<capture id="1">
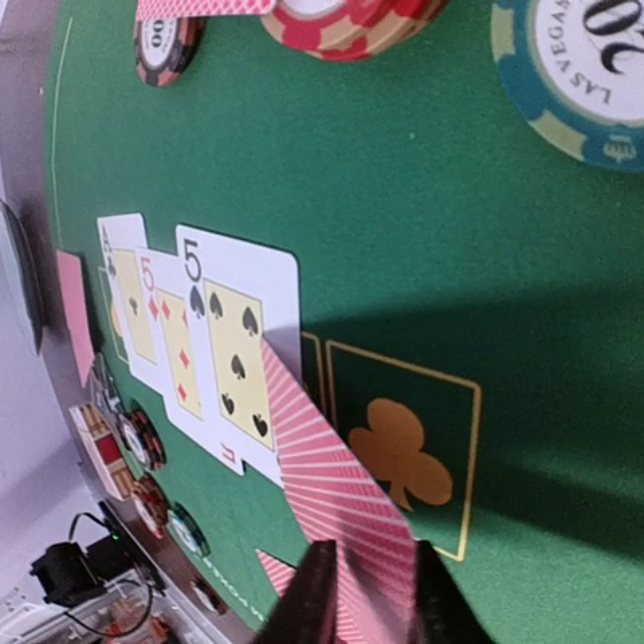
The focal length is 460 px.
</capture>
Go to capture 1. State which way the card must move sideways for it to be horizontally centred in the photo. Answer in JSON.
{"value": "right"}
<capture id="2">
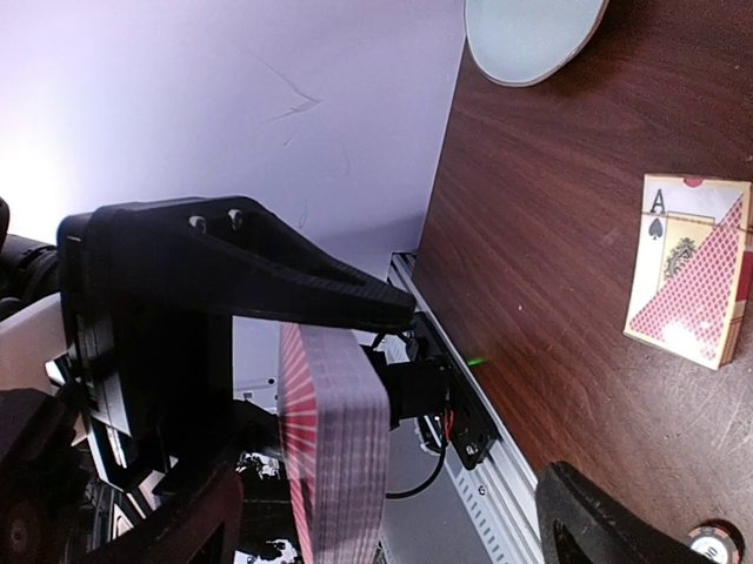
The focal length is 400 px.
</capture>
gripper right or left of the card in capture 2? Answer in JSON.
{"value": "left"}
